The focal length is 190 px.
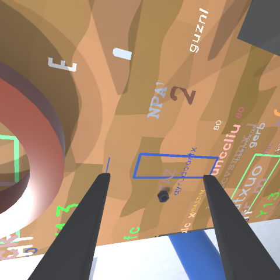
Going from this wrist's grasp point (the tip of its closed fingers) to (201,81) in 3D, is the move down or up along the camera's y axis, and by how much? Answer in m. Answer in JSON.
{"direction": "up", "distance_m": 0.063}

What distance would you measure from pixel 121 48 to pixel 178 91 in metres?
0.049

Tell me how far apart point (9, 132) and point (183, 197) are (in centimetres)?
15.8

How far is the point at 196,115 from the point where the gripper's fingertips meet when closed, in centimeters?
7.3

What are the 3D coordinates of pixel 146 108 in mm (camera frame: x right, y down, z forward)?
(5, -23, 137)

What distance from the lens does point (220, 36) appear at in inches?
5.05

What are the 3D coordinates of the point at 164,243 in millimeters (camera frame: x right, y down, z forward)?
(191, 779, 1442)

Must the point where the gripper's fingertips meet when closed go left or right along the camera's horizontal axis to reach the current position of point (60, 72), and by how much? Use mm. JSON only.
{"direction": "left", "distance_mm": 54}

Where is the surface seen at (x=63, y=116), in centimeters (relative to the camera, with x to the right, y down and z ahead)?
(-4.7, -1.5, 12.2)

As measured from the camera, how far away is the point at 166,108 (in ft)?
0.464

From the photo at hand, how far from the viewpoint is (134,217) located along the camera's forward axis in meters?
0.186

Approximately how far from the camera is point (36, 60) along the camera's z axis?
0.344 ft

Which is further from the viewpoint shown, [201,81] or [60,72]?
[201,81]

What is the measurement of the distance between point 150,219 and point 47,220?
95 millimetres

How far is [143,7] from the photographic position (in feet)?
0.353

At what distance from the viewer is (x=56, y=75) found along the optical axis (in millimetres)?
111

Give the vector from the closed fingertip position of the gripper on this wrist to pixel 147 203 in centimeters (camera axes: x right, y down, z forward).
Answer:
(-0.1, 4.2, 8.0)

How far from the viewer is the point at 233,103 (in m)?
0.159

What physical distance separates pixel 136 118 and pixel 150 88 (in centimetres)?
2.4

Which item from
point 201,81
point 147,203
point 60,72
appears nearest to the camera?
point 60,72

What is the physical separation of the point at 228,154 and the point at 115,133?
117mm

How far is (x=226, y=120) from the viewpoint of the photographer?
16.5 centimetres

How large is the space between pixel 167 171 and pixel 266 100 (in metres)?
0.111

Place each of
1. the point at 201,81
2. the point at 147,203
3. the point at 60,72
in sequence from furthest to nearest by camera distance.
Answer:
the point at 147,203
the point at 201,81
the point at 60,72

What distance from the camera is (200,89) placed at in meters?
0.143
